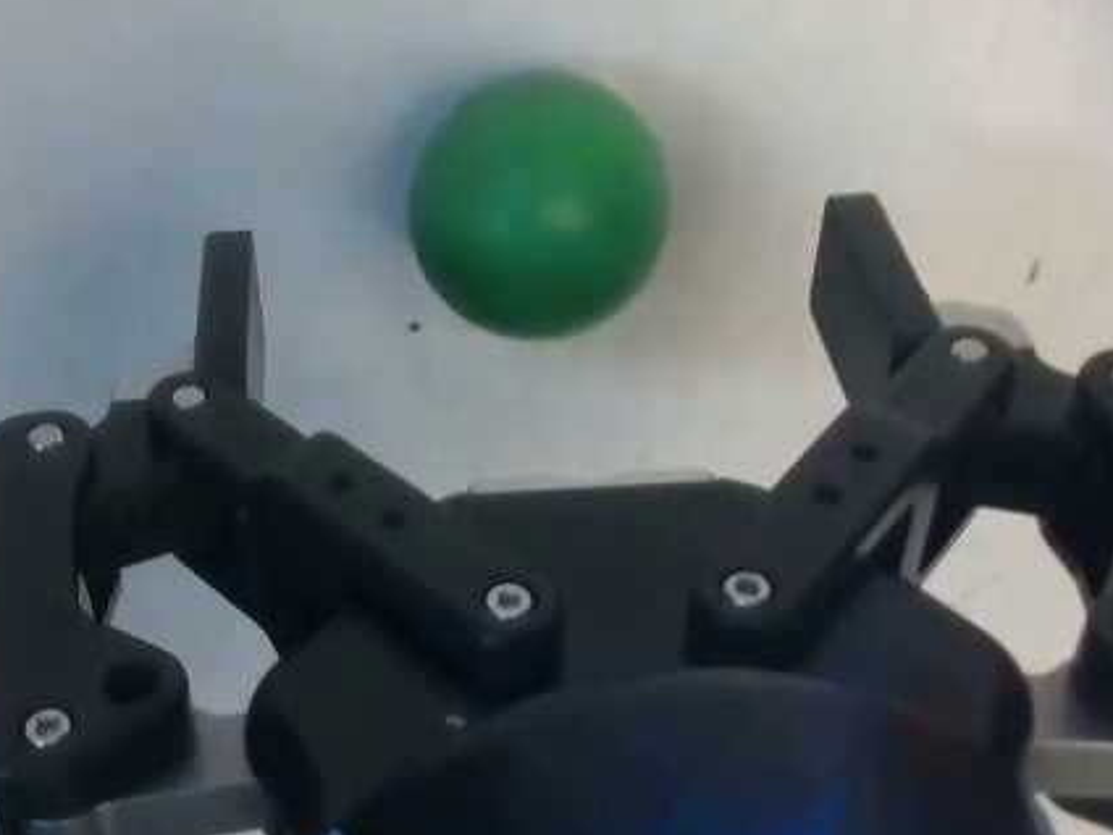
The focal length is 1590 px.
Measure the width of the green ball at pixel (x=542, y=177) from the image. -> 0.042 m
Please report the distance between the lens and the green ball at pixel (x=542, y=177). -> 0.250 m
